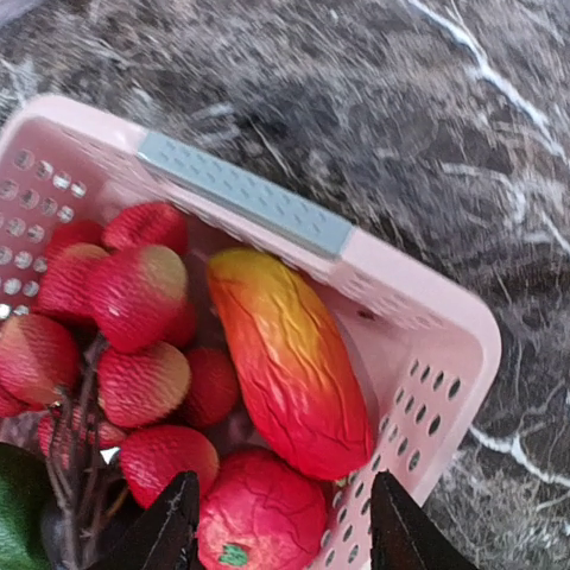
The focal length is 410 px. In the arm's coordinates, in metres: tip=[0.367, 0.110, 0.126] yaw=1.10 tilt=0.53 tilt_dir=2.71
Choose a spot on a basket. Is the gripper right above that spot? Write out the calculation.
Basket: at (65, 160)
Going straight down, the gripper lands at: (288, 427)
Error right in the image ≈ -0.102 m
Error up in the image ≈ 0.116 m
Image right, in the arm's axes = (cos(yaw), sin(yaw)) = (cos(1.10), sin(1.10)) = (0.454, 0.891)
Image up, in the arm's axes = (-sin(yaw), cos(yaw)) = (-0.891, 0.454)
Move = error right · image right + error up · image up = -0.102 · (0.454, 0.891) + 0.116 · (-0.891, 0.454) = (-0.150, -0.038) m
New position = tip + move = (0.367, 0.110) + (-0.150, -0.038) = (0.217, 0.072) m
Distance to move = √((-0.150)² + (-0.038)²) = 0.155 m
Lined up (within 0.02 m)? 0.155 ≥ 0.02, so no
